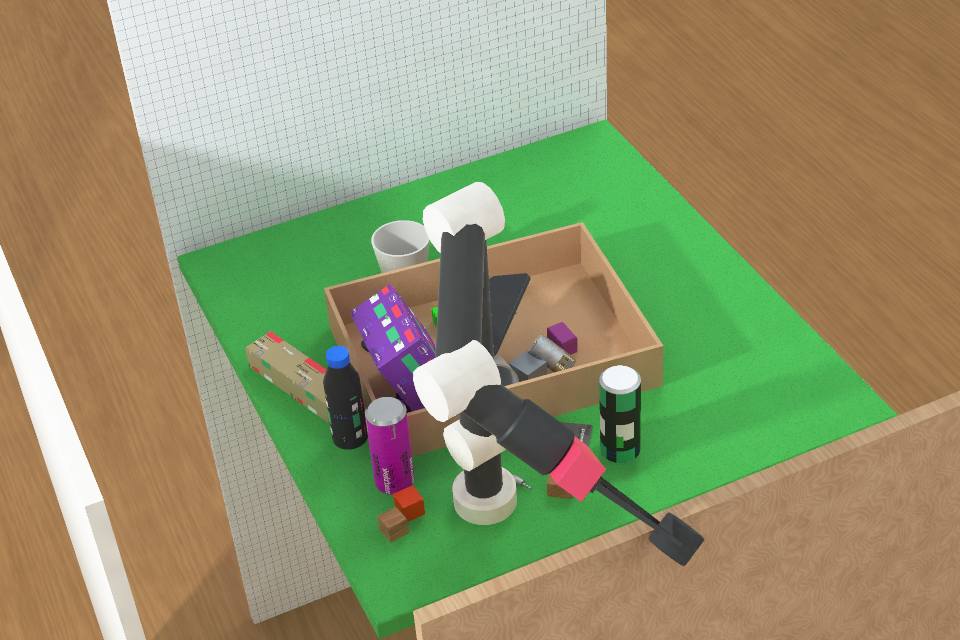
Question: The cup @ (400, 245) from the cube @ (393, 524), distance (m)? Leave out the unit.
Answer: 0.55

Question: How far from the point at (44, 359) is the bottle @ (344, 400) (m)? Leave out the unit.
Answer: 0.45

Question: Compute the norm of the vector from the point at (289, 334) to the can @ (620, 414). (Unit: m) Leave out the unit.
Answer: 0.56

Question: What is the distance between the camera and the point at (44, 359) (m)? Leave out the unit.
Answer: 1.82

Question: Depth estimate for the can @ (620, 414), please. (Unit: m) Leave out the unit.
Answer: 2.09

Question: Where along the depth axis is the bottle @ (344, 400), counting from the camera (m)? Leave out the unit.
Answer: 2.15

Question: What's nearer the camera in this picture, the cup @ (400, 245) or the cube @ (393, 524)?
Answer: cube

